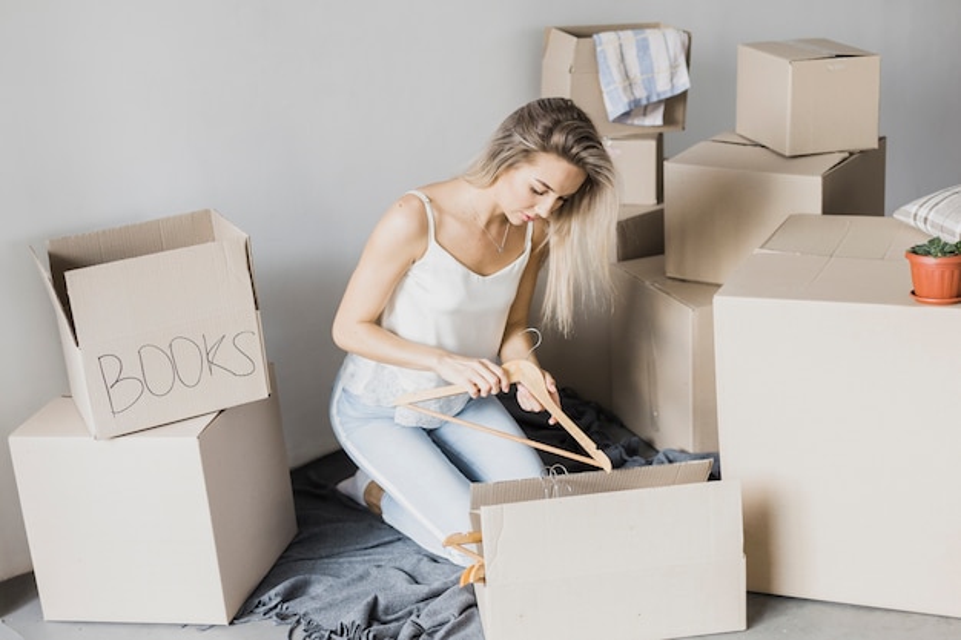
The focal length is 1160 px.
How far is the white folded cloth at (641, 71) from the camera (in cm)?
262.9
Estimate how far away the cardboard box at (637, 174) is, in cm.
268.8
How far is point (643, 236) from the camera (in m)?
2.67
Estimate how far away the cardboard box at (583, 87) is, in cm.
266.6
